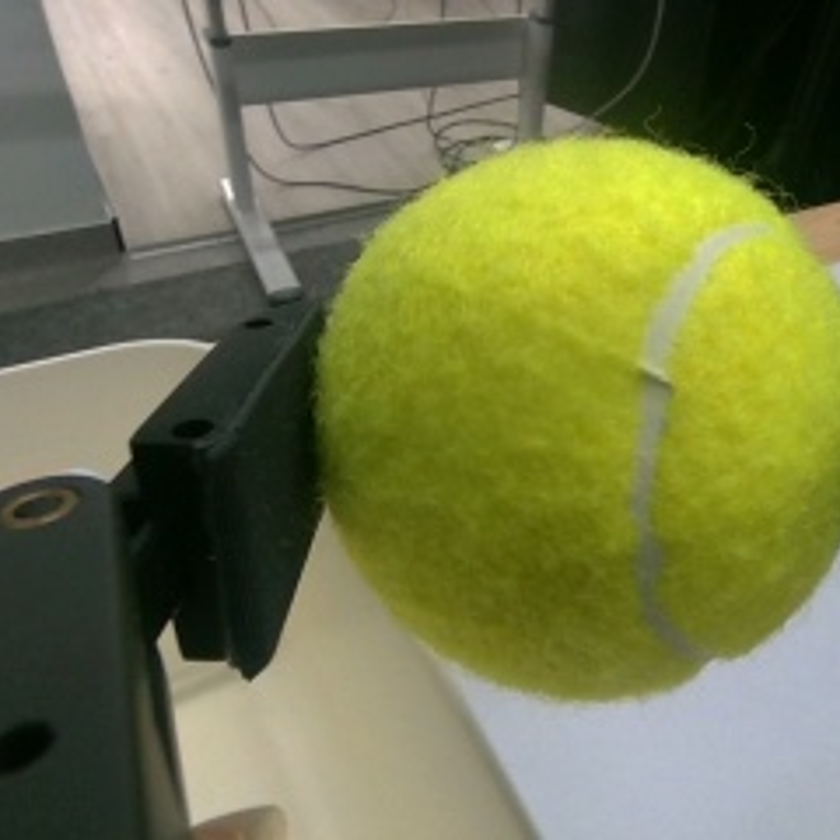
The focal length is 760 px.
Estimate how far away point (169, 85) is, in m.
2.312
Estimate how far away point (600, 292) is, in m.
0.078
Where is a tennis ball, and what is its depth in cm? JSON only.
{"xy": [589, 411], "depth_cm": 7.8}
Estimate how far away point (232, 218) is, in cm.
174.3
